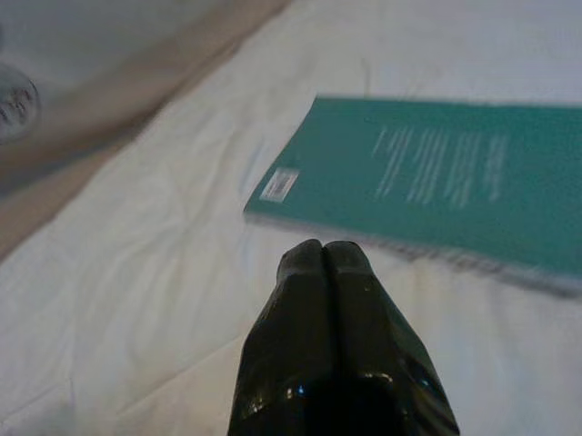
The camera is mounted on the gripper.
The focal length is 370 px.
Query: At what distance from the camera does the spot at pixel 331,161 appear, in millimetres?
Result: 300 mm.
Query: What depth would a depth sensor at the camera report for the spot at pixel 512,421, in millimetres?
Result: 152 mm.
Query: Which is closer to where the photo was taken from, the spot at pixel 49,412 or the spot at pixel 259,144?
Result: The spot at pixel 49,412.
